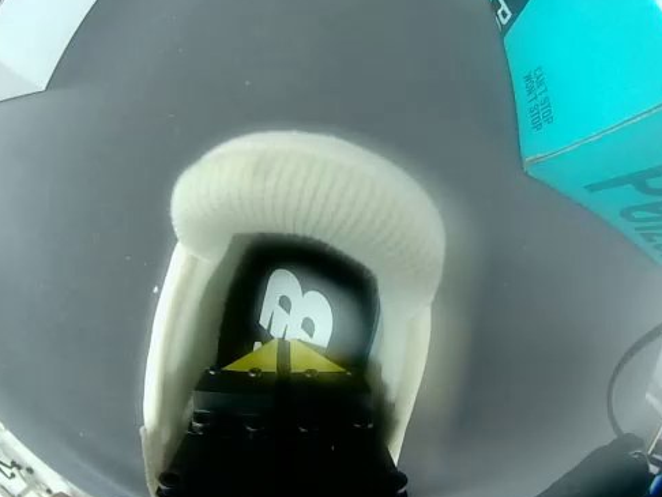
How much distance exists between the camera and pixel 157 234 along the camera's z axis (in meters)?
0.140

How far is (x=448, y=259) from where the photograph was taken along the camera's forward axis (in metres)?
0.157

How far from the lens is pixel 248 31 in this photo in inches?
5.73

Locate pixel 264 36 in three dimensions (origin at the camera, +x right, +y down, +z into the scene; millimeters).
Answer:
(-38, -139, 147)

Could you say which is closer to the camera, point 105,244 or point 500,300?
point 105,244

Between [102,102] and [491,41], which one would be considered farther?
[491,41]

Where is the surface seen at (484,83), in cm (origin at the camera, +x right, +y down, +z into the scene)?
(11.7, -11.6, 16.3)

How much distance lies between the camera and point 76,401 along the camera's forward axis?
131mm

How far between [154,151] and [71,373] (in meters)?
0.176

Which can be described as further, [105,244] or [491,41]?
[491,41]

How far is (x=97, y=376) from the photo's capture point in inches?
5.27

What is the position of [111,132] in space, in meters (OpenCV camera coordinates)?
(-0.141, -0.076, 0.136)

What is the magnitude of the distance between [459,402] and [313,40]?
0.255 meters

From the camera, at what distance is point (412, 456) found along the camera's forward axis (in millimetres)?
156

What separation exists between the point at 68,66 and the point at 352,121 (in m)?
0.247

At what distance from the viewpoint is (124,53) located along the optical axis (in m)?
0.135

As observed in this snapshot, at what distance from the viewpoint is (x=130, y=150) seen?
137 millimetres

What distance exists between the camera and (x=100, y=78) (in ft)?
0.436

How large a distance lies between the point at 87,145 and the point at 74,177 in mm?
25

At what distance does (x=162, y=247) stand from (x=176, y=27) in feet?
0.530

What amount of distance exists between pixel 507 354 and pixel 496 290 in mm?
49
